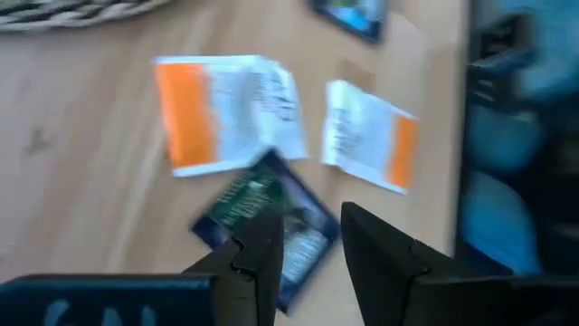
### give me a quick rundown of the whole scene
Blurry view over a light wood-look table with two white and orange packets and a dark sachet near the black gripper fingers. Another dark blue item is partly cut off at the top, and part of something woven-looking shows at the top left. The right side is dark with some out-of-focus blue shapes.

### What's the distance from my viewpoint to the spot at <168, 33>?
About 16.3 cm

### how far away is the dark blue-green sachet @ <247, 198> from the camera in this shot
About 16.7 cm

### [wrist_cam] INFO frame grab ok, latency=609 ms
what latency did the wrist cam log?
The wrist cam logged a latency of 609 ms.

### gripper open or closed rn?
The gripper is open, with a gap between its two fingers.

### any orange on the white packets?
Yes, both have it.

